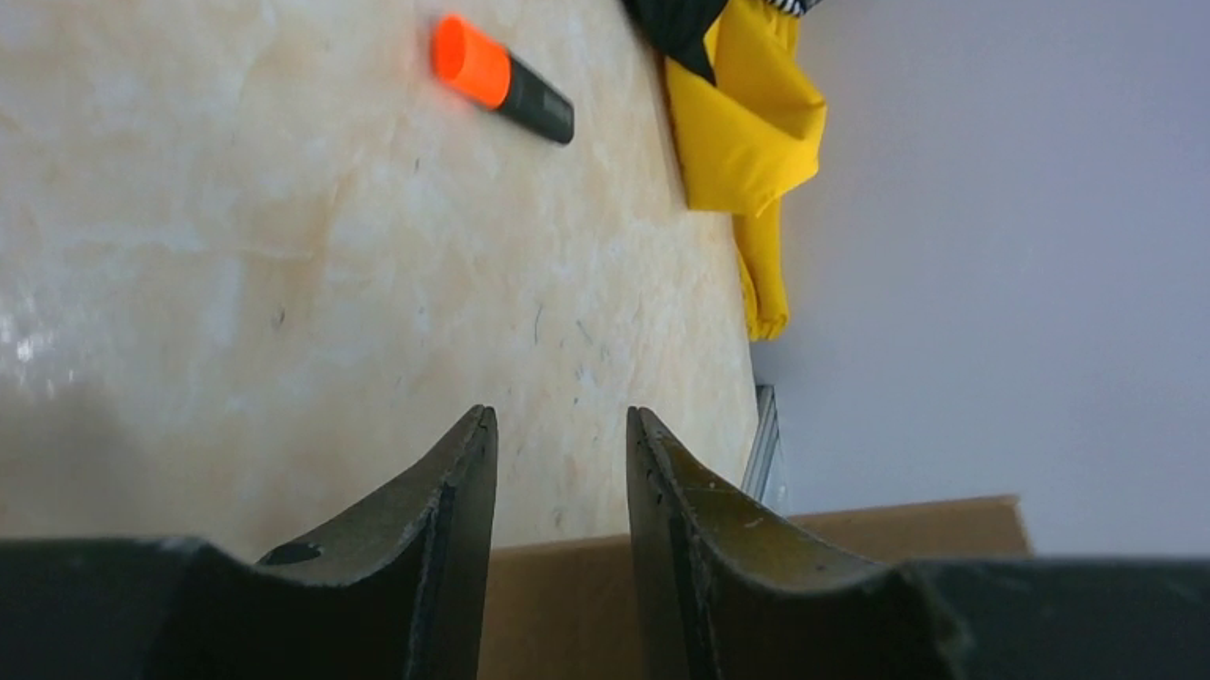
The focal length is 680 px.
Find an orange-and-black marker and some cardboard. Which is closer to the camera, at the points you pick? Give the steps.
Orange-and-black marker: at (477, 66), depth: about 26.3 cm
Cardboard: at (560, 646), depth: about 15.1 cm
Comparison: 15.1 < 26.3
Answer: cardboard
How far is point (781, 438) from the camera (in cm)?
92.0
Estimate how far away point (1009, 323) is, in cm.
73.0
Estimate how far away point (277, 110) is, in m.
0.196
